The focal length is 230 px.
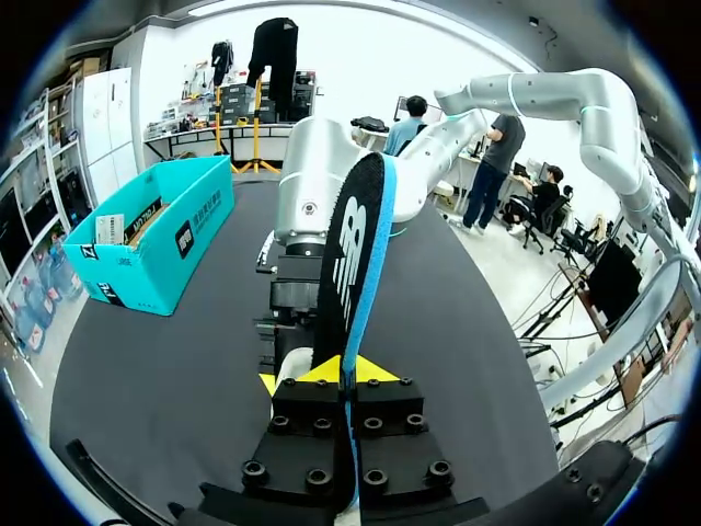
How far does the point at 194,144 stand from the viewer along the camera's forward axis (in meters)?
2.362

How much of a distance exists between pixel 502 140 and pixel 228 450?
2651mm

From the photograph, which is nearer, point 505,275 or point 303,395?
point 303,395

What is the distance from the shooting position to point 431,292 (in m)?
0.463

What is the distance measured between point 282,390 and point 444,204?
320.4 cm

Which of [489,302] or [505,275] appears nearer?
[489,302]

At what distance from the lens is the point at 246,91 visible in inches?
69.84

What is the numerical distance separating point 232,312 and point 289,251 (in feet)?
0.590

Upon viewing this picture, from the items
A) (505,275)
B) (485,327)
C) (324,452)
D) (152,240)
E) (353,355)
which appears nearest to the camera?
(324,452)

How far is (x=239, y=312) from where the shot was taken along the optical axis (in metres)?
0.354

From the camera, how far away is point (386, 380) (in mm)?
86

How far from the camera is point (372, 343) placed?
0.354 m

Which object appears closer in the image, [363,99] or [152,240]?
[152,240]

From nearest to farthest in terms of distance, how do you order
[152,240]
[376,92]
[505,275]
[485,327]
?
[152,240] → [485,327] → [505,275] → [376,92]

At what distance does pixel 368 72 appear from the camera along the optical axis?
2.039 m

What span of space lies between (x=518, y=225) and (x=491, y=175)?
126.4 centimetres

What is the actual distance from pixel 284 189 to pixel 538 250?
3.676 metres

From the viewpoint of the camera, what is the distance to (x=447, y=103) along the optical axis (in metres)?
0.412

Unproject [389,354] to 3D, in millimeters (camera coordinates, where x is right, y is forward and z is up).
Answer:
(64, 342, -135)

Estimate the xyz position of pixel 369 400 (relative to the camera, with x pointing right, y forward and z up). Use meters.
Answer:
(0.007, 0.071, -0.046)

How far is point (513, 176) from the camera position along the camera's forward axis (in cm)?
247.3

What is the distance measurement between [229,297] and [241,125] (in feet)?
8.039

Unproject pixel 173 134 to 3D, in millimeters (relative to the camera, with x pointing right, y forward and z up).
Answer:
(-2119, 1833, 1625)
